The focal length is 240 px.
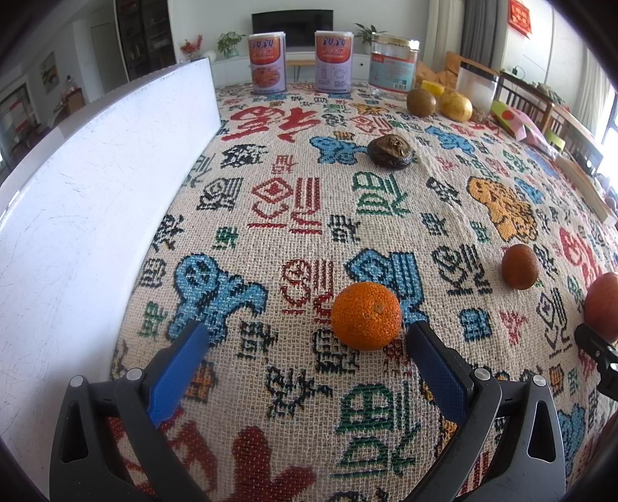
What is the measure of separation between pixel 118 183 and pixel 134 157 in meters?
0.02

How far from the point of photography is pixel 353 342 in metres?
0.10

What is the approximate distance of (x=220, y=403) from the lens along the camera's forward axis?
90mm

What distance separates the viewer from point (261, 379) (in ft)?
0.32

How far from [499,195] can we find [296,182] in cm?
20.7

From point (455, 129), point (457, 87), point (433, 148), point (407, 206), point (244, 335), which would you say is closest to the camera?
point (244, 335)

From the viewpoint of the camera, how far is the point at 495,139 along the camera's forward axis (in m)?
0.28

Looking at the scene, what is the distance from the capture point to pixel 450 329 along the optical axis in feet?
0.36

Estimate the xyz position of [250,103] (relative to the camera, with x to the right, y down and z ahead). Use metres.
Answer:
(-0.088, -0.240, 0.314)

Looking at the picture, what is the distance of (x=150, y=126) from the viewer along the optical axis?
0.411ft

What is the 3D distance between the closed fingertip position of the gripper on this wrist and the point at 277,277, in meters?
0.03

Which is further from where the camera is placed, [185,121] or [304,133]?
[304,133]

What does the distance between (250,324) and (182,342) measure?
1.53 inches

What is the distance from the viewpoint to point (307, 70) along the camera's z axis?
6.383ft

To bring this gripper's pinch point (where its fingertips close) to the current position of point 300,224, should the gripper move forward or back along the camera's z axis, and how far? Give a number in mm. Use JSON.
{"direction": "forward", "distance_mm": 25}

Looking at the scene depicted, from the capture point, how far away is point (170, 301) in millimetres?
122

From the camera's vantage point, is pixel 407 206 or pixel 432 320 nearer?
pixel 432 320

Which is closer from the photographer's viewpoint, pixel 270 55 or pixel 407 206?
pixel 407 206

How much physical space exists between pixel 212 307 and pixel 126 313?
63 millimetres

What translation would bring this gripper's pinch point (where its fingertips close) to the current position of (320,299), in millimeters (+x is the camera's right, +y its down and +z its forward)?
(8, -12, -7)

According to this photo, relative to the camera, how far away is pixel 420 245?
0.14m

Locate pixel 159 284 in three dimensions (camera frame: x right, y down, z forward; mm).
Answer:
(-92, 18, 128)

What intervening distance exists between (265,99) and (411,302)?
0.37 m

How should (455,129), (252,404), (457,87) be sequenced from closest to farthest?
(252,404) → (455,129) → (457,87)

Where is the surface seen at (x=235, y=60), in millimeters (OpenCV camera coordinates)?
(-777, -2131, 1866)

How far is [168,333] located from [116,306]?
0.04 m

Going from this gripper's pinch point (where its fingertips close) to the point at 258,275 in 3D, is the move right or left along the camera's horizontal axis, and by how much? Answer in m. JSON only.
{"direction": "left", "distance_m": 0.027}
